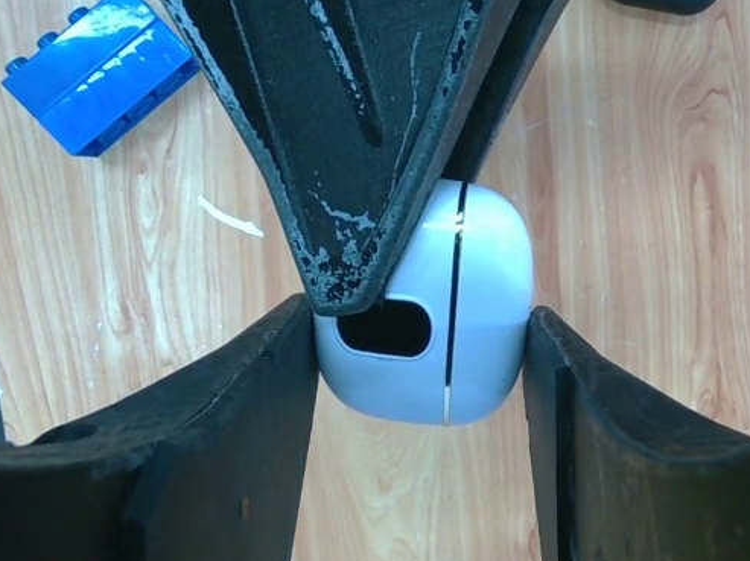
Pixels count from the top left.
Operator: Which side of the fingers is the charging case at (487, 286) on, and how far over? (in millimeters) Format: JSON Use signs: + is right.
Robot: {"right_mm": 14}
